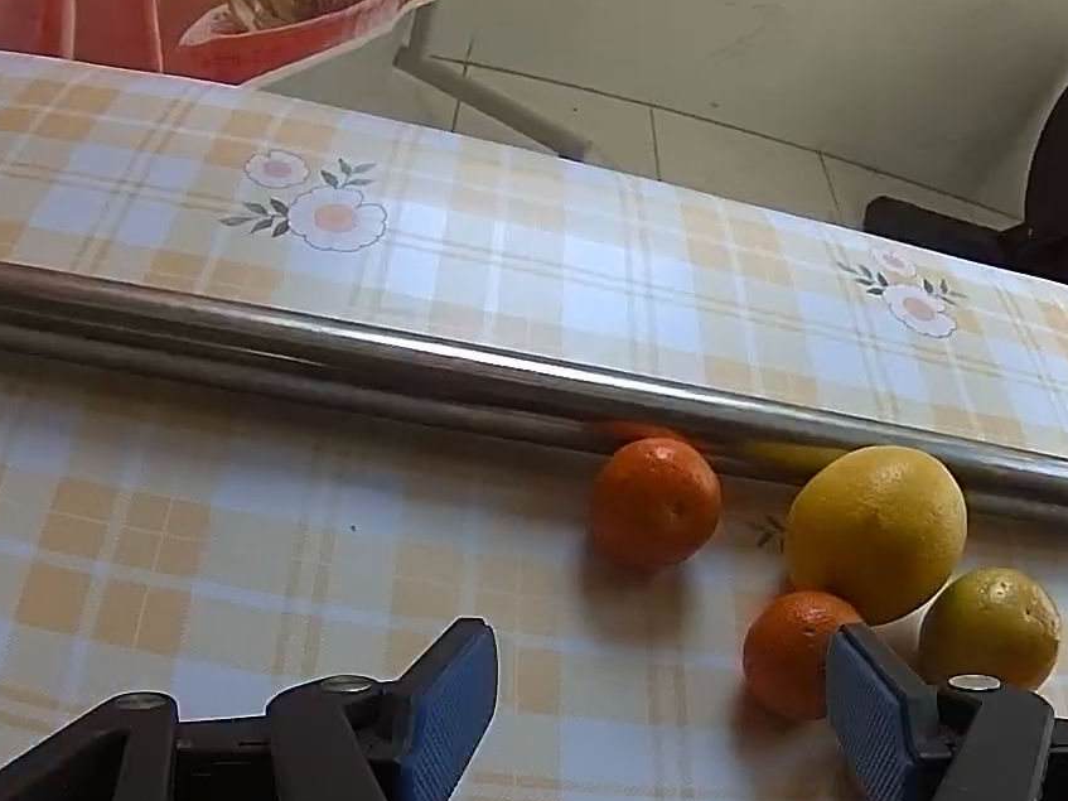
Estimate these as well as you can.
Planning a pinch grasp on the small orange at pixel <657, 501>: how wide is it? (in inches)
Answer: About 1.5 inches, judging by the image.
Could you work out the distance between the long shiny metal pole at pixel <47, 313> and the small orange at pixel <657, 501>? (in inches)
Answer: The distance is about 7.7 inches.
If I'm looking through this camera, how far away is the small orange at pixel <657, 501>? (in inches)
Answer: About 10.7 inches.
